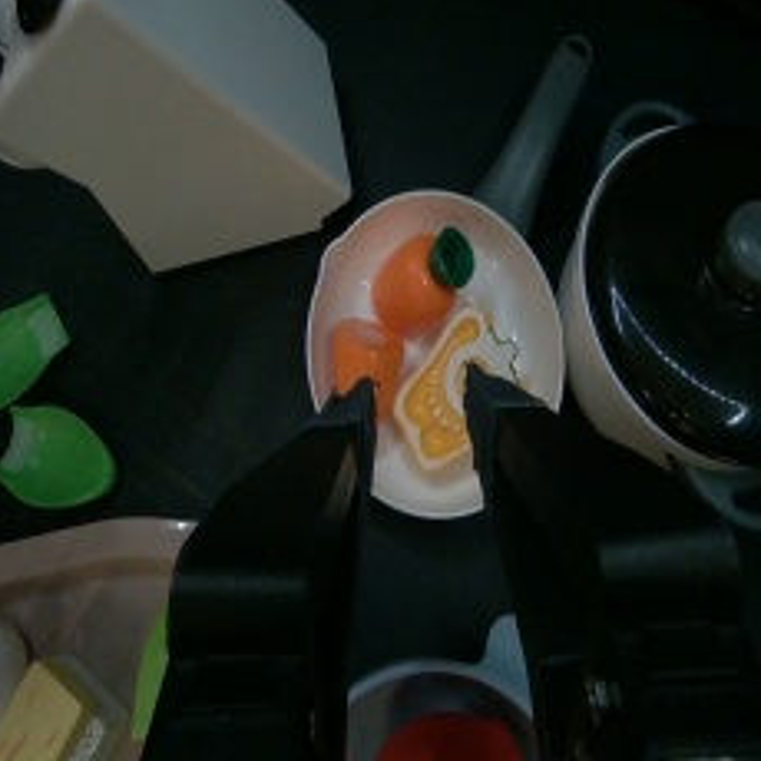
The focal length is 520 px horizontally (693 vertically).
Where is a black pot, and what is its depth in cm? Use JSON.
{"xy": [716, 279], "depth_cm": 20.2}
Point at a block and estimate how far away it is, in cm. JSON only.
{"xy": [167, 81], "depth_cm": 18.2}
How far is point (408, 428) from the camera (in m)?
0.25
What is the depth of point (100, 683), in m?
0.24
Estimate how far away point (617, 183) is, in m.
0.23
